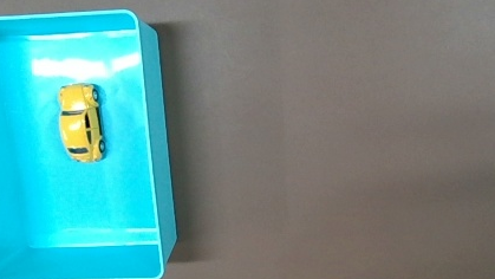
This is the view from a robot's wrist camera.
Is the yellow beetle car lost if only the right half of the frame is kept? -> yes
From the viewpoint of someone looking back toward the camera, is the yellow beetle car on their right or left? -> right
